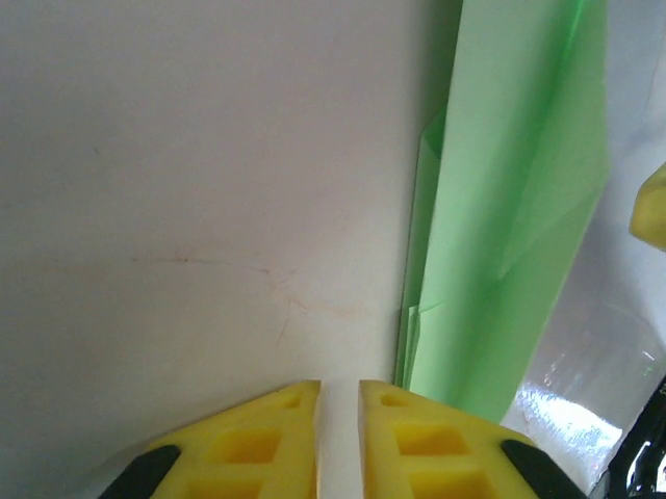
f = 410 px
pixel column 573, row 134 / the plane at pixel column 500, row 208 distance (mm): 46
nearer the camera, the plane at pixel column 500, row 208 or pixel column 634, row 123: plane at pixel column 500, row 208
pixel column 573, row 134 depth from viewpoint (mm): 147
pixel column 262, row 41 depth estimate (mm): 75
